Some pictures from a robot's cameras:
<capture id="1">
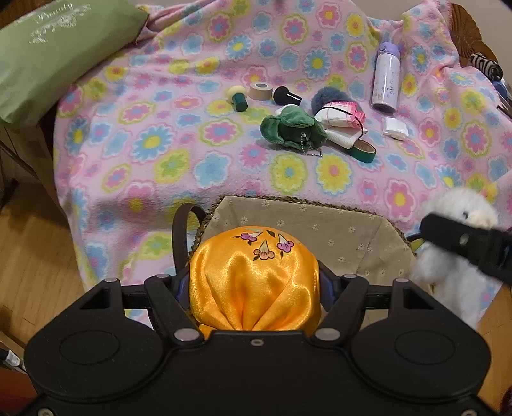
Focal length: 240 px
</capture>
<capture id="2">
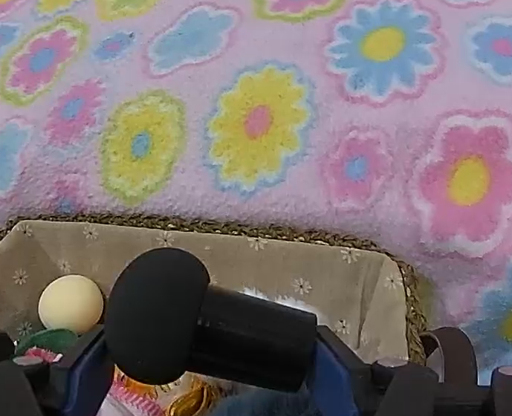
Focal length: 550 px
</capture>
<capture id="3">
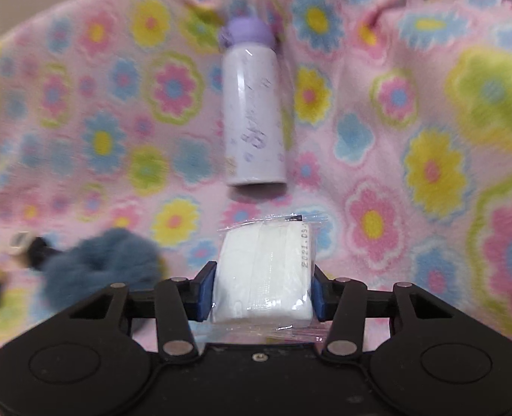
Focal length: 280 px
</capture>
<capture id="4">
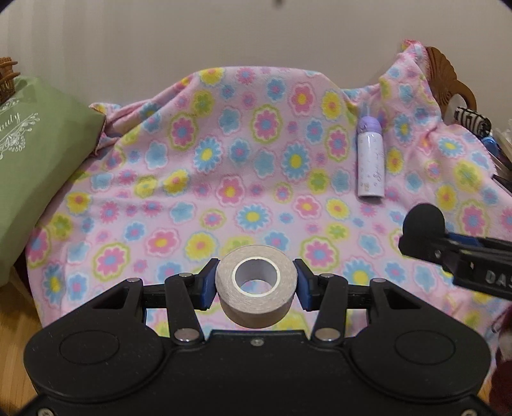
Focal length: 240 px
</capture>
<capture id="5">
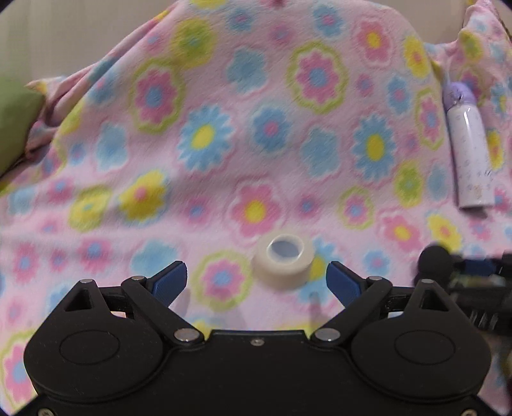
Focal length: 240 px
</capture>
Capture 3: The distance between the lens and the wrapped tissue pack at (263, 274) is 12 cm.
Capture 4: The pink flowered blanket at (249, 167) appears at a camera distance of 49 cm.
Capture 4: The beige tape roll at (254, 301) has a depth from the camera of 12 cm.
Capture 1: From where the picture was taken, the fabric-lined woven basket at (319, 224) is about 30 cm away.
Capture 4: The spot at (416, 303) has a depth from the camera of 7 cm.
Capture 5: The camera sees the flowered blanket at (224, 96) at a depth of 23 cm.
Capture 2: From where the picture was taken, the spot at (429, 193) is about 25 cm away.
